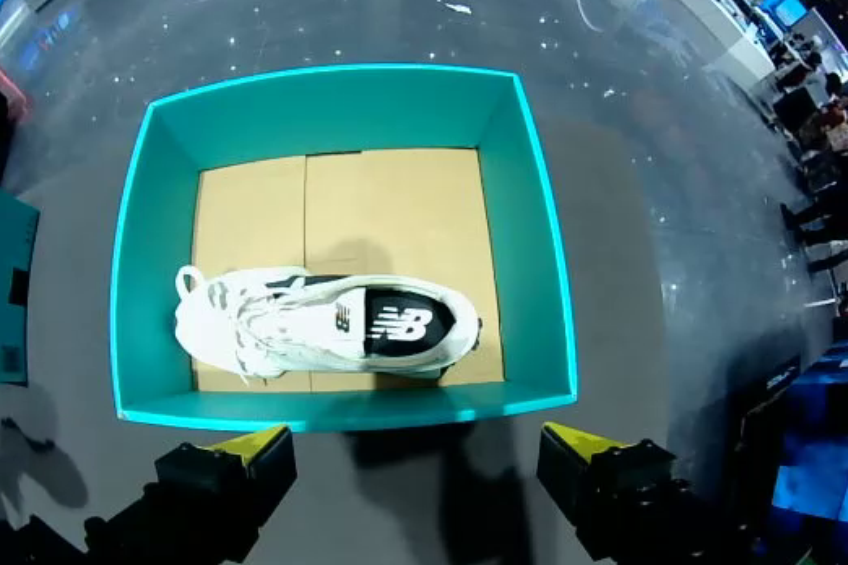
**Discarding the one that sits lower in the picture, which of the shoe at x=252, y=322 or the teal shoebox at x=374, y=104 is kept?**
the teal shoebox

**After mirroring the image left-to-right, which would appear higher, the teal shoebox at x=374, y=104 or the shoe at x=252, y=322?**
the teal shoebox

